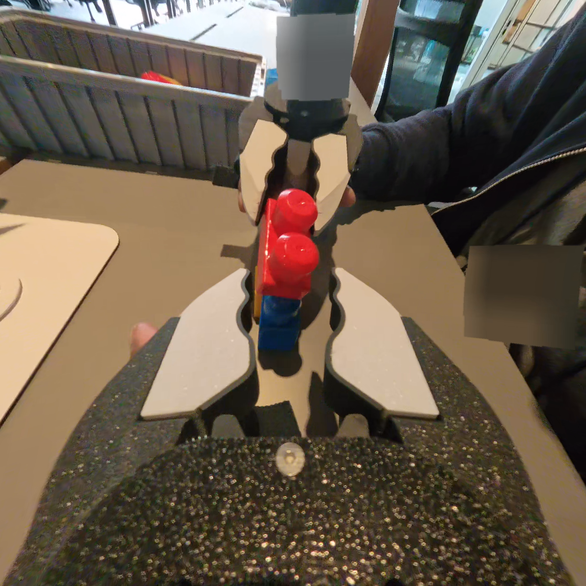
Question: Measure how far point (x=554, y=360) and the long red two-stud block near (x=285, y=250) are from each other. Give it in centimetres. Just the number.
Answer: 28.5

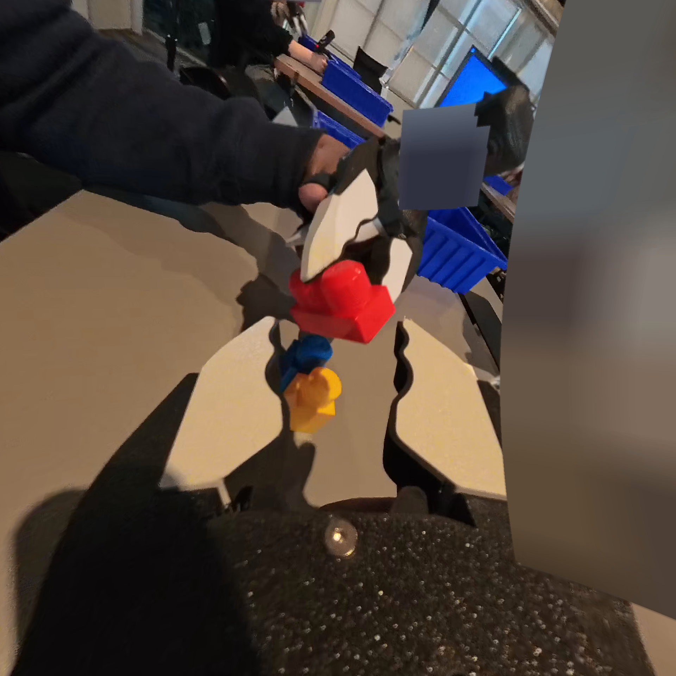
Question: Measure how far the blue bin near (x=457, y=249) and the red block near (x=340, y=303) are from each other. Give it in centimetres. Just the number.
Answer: 44.8

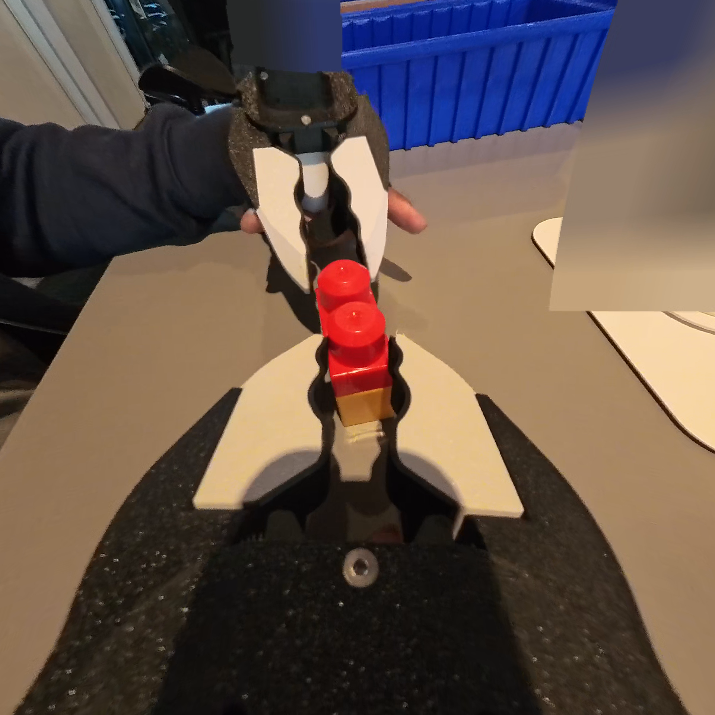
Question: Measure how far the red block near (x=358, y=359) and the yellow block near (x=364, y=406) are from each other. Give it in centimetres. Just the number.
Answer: 4.0

